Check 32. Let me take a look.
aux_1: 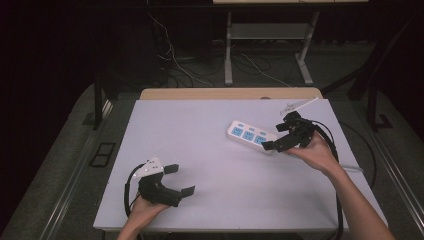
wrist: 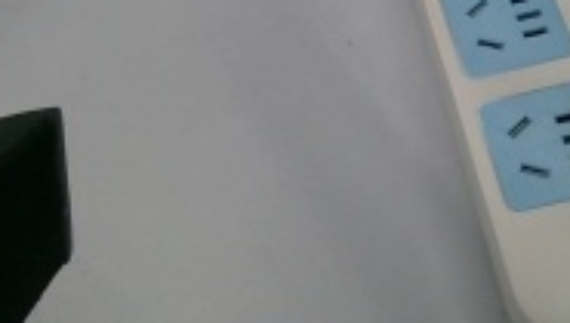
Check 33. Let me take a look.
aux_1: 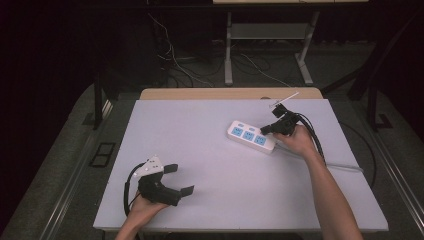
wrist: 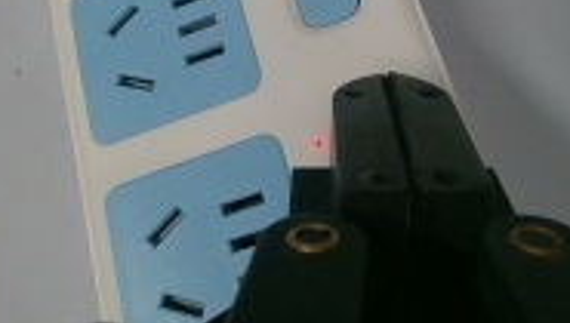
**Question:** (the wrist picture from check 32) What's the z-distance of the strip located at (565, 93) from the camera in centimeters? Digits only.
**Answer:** 19.0

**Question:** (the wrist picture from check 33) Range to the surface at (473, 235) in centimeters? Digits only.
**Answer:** 7.5

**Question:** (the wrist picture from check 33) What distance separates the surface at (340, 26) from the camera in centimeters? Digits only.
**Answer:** 11.9

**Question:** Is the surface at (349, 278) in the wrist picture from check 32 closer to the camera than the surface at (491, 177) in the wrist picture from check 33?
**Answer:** No.

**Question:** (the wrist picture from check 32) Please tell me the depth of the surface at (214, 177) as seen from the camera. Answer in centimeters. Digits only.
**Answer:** 23.8

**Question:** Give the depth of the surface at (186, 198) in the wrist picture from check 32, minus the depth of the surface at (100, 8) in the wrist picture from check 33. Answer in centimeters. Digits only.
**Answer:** 10.5

